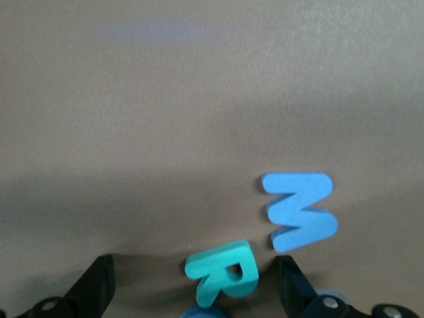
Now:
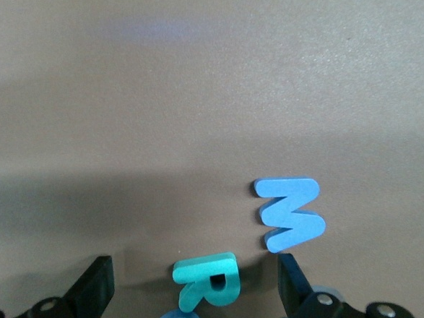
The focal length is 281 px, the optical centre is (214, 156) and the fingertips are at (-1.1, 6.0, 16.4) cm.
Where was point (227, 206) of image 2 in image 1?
[233, 202]
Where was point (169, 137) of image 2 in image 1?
[173, 134]
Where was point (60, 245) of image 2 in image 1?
[64, 249]
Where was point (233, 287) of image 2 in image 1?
[251, 275]
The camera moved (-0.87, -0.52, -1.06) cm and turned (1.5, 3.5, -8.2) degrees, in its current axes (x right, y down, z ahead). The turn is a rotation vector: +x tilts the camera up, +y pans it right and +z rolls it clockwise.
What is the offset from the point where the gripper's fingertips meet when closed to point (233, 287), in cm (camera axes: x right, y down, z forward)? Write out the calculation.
Same point in image 1: (251, 275)
Lens distortion: small
Without the rotation = (251, 275) rotated by (-1.5, -3.5, 8.2) degrees = (216, 286)
Parallax in x = 216 − 233 = -17 px
Pixels from centre = 216 − 214 = 2 px
Depth = (focal length × move right − pixels from centre × move ahead) ÷ parallax = (281 × (-0.87) − 2 × (-1.06)) ÷ (-17) = (-244.47 − (-2.12)) ÷ (-17) = -242.35 ÷ (-17) = 14.3 cm
Right of the camera = (x − centre x) × depth ÷ focal length = (233 − 214) × 14.3 ÷ 281 = 1.0 cm
Down from the camera = (y − centre y) × depth ÷ focal length = (287 − 156) × 14.3 ÷ 281 = 6.7 cm
Offset = (right, down, depth) − fingertips = (1.0, 6.7, 14.3) − (-1.1, 6.0, 16.4) = (2.1, 0.7, -2.1) cm
Between the fingers? maybe
